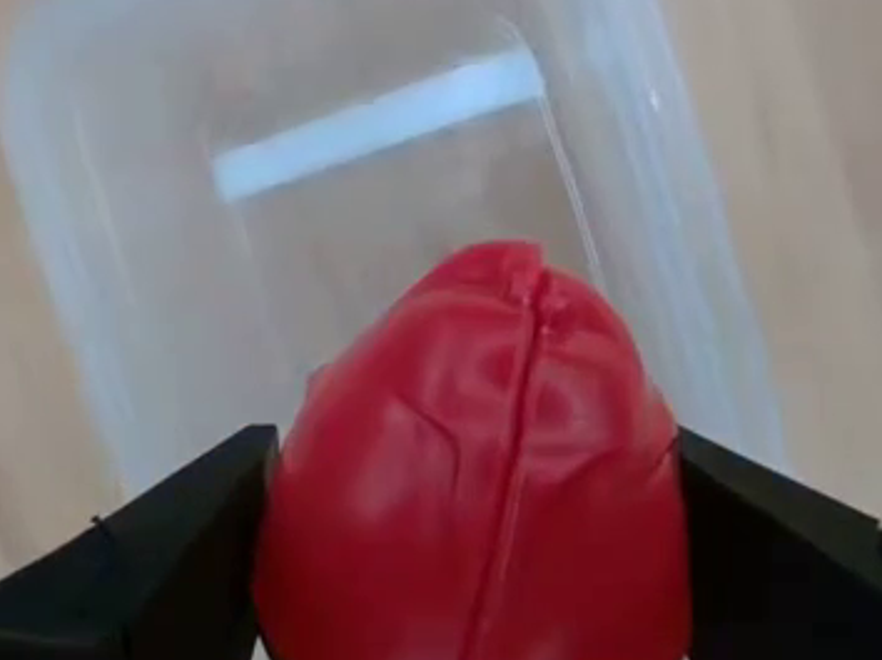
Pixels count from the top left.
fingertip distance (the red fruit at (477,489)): 40 mm
